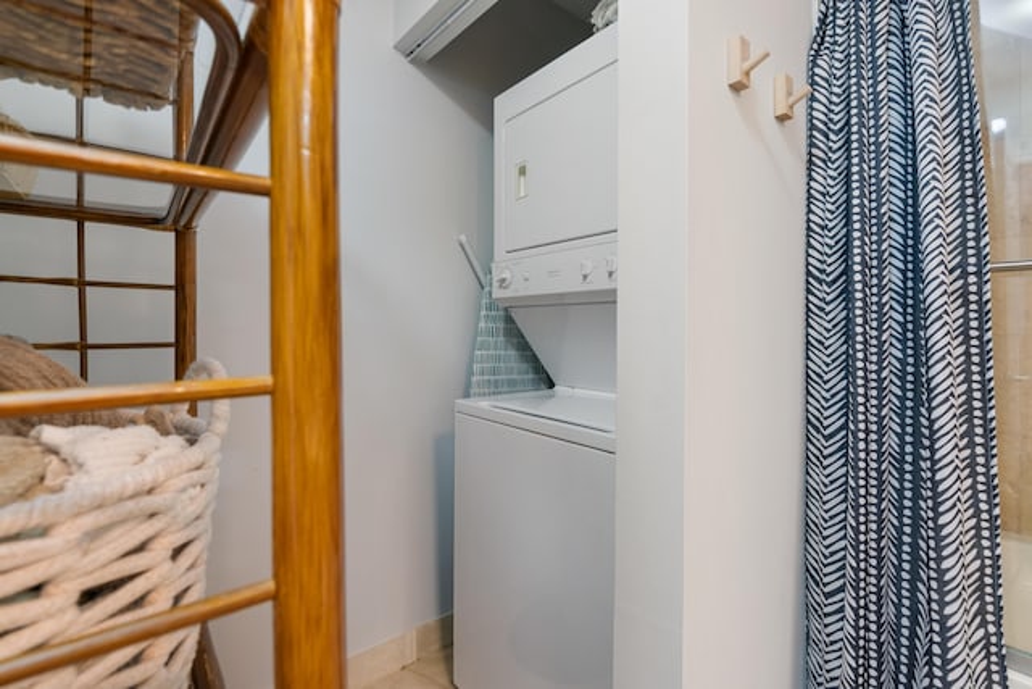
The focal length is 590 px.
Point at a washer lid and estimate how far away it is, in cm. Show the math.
Pixel: (566, 407)
Edge pixels: (489, 400), (615, 412)
Span in pixels = √((615 - 489)² + (412 - 400)²) = 127 px
Physical span ≈ 42.6 cm
Depth = focal length × physical span / span in pixels = 590 × 42.6 / 127 = 197.9 cm
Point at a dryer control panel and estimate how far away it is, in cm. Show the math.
Pixel: (558, 276)
Edge pixels: (492, 284), (618, 268)
Span in pixels = √((618 - 492)² + (284 - 268)²) = 127 px
Physical span ≈ 41.4 cm
Depth = focal length × physical span / span in pixels = 590 × 41.4 / 127 = 192.3 cm
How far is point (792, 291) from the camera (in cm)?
169.1
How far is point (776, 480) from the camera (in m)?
1.649
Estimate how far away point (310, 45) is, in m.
0.712
